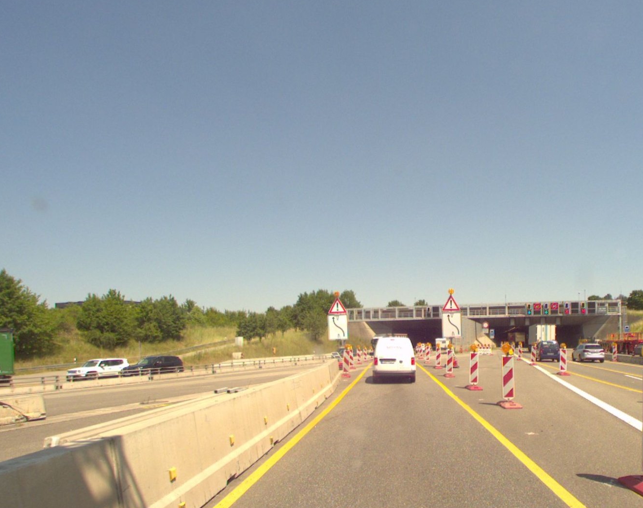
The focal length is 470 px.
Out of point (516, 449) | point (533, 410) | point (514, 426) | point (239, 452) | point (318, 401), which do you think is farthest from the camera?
point (318, 401)

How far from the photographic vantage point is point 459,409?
1047cm

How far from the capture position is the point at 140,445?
3.80 meters

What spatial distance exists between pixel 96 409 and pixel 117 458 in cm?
1058

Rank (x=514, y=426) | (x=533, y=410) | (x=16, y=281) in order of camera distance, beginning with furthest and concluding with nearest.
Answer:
(x=16, y=281)
(x=533, y=410)
(x=514, y=426)

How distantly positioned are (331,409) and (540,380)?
36.8ft

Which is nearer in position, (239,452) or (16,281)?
(239,452)

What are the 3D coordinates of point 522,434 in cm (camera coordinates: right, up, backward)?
(335, -290, -704)

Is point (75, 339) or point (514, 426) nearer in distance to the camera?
point (514, 426)

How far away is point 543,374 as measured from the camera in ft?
69.3

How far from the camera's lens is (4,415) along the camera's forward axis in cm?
1057

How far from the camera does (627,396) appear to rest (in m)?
12.0

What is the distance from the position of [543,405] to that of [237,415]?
26.7ft

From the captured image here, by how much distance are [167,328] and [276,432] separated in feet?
262

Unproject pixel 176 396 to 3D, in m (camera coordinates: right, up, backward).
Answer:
(-4.67, -4.62, -15.90)

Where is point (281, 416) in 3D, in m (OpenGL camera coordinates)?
(-0.66, -2.69, -7.85)

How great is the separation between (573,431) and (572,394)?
6568 millimetres

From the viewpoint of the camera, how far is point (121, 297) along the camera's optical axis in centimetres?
7561

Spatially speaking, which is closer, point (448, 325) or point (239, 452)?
point (239, 452)

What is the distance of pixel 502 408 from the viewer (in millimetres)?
10479

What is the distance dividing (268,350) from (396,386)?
61.7 metres

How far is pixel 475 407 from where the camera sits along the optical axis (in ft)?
34.4

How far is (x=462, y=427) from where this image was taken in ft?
26.5
